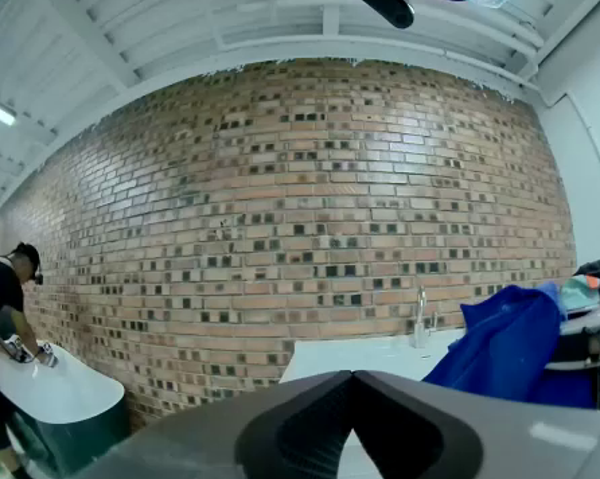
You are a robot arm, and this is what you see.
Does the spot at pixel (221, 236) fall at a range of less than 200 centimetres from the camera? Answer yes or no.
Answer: Yes.
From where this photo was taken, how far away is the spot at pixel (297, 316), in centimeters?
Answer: About 78.6 centimetres.
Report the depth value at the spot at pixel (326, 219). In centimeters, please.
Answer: About 84.9 centimetres.
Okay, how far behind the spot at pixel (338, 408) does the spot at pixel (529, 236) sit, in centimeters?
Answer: About 61.1 centimetres.
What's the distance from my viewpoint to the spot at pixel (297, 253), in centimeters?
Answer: About 83.9 centimetres.
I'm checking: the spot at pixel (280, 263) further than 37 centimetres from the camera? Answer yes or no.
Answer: Yes.
